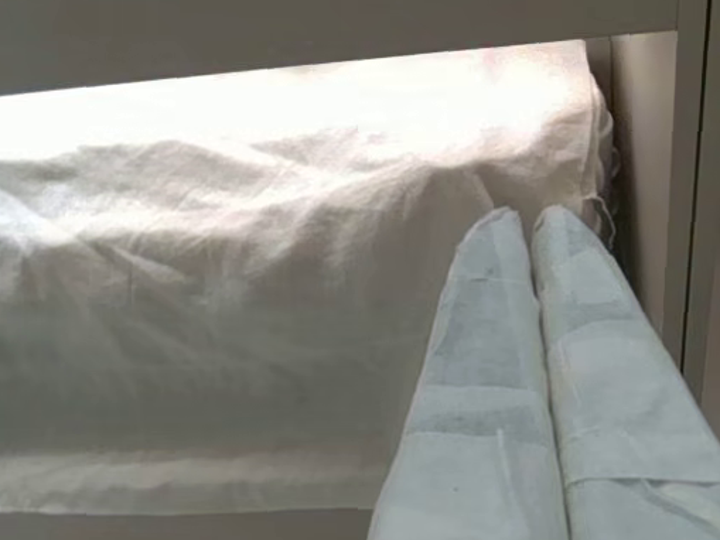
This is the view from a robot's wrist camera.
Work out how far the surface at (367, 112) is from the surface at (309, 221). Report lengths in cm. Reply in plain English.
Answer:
Best guess: 11.3 cm.
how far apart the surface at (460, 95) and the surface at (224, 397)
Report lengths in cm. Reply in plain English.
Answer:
Looks like 33.1 cm.
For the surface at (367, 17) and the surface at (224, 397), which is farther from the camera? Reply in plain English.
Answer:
The surface at (224, 397), it's more distant.
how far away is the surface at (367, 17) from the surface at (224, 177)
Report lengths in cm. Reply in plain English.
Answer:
approx 34.0 cm
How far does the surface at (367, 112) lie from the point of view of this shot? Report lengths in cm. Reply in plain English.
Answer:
Roughly 79.3 cm.
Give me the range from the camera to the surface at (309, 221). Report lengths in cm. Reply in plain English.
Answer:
The depth is 75.4 cm.
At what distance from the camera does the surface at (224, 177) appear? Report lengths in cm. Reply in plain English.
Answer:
Estimated at 80.3 cm.
